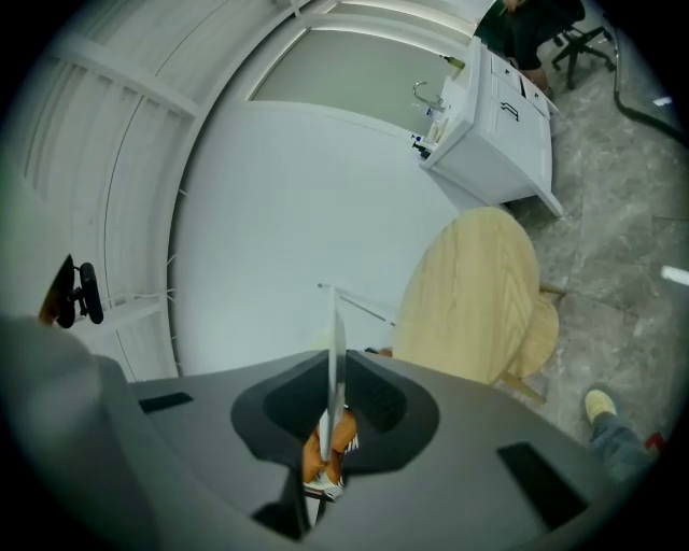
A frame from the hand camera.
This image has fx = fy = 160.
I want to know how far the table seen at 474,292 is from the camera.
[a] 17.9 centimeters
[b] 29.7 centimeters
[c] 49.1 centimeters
[b]
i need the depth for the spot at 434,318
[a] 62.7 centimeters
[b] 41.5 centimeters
[b]
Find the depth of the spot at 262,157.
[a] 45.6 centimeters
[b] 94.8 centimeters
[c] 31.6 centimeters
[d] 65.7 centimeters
[b]
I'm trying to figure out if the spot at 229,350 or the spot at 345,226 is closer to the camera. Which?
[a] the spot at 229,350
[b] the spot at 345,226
[b]
